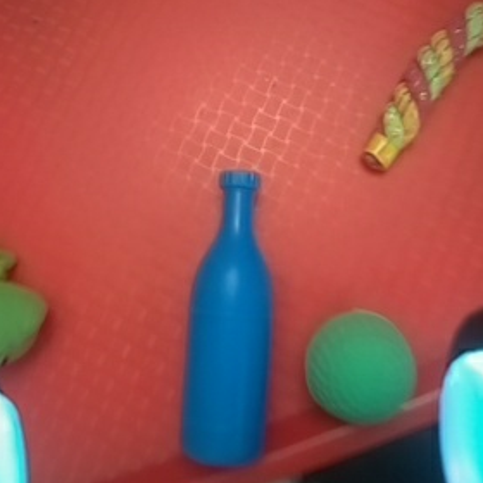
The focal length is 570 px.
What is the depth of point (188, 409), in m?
0.214
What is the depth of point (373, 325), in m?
0.215
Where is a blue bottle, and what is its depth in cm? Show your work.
Pixel: (233, 292)
Edges: (220, 464), (242, 173)
Apparent size = √((242 - 220)² + (464 - 173)²) = 292 px
Physical size ≈ 11.0 cm
Depth = focal length · physical size / apparent size = 570 · 11.0 / 292 = 21.5 cm
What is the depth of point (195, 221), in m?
0.249
